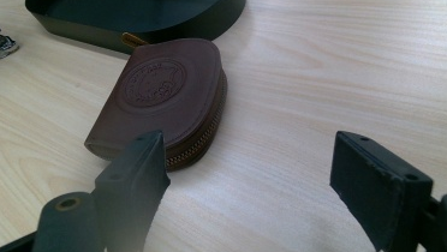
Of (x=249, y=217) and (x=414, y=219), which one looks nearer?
(x=414, y=219)

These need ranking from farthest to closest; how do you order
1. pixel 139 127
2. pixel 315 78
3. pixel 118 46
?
pixel 118 46 > pixel 315 78 > pixel 139 127

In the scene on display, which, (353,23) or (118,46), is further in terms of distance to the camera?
(118,46)

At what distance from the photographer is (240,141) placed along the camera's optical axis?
17.7 centimetres

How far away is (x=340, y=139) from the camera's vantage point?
92 mm

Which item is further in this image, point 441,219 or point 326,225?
point 326,225

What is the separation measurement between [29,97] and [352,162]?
0.294 m

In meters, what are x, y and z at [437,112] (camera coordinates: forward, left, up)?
(0.158, -0.131, 0.008)

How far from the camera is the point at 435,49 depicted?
184 mm

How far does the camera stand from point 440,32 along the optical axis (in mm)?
191

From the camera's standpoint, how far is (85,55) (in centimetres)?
27.8

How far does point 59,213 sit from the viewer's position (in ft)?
0.195

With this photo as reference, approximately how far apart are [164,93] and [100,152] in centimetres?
5.8

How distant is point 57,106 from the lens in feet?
0.790

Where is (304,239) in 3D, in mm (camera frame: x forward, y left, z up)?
(135, -42, -59)

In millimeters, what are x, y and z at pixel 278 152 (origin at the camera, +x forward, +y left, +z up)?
(166, -35, -17)

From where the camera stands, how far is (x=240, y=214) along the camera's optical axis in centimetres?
14.9

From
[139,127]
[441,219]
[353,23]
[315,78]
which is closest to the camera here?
[441,219]

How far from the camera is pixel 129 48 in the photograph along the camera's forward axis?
0.249 meters

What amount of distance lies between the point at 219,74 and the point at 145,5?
186 millimetres

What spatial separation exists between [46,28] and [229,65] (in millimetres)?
247

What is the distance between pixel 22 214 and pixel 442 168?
0.872 ft
